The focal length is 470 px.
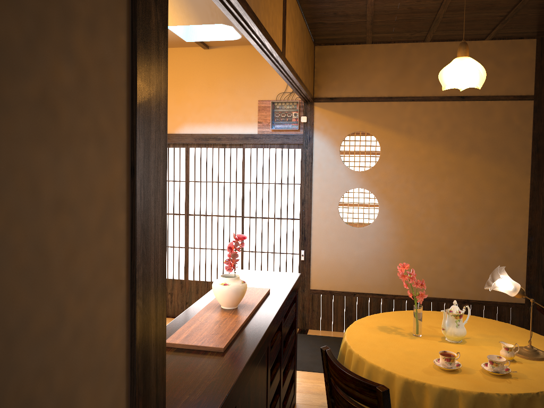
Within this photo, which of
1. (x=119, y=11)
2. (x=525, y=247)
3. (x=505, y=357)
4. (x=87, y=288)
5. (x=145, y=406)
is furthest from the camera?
(x=525, y=247)

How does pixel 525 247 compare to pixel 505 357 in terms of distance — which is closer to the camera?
pixel 505 357

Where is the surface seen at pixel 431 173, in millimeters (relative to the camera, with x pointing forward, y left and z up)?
(4793, -1619, 167)

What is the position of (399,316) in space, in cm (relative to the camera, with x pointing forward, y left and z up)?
(337, -91, -91)

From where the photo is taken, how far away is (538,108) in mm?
4569

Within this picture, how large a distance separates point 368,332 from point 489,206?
2395 mm

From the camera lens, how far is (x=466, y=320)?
2943mm

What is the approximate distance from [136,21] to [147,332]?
0.78m

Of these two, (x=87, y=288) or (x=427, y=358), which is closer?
(x=87, y=288)

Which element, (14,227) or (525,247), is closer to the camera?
(14,227)

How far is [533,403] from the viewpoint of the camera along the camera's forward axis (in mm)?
2246

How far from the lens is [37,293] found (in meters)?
0.82

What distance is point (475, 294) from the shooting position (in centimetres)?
477

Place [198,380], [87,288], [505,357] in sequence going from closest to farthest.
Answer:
[87,288]
[198,380]
[505,357]

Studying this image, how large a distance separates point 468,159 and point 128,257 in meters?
4.29

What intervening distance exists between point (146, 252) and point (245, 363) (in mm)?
873

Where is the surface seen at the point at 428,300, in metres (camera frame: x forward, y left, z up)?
(4.85, -1.61, -1.14)

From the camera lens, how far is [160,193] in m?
1.27

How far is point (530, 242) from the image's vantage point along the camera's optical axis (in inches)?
183

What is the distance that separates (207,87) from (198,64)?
0.28 meters

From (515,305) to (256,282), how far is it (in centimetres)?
299

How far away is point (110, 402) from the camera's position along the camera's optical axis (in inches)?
42.2

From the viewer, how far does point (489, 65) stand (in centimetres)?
464
